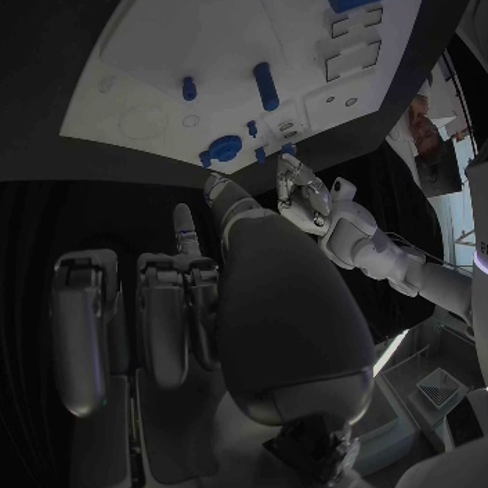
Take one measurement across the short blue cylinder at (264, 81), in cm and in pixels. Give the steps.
True size ≈ 4.1 cm
Opposite edges: (260, 64), (272, 110)
Size in pixels = √((272 - 260)² + (110 - 64)²) = 48 px
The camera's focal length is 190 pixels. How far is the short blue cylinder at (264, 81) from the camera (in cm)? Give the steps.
Depth = focal length × true size / size in pixels = 190 × 4.1 / 48 = 16.2 cm
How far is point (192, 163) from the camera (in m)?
0.362
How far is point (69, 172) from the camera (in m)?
0.219
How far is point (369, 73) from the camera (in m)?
0.176
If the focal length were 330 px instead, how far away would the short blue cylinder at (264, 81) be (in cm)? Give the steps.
Depth = focal length × true size / size in pixels = 330 × 4.1 / 48 = 28.2 cm
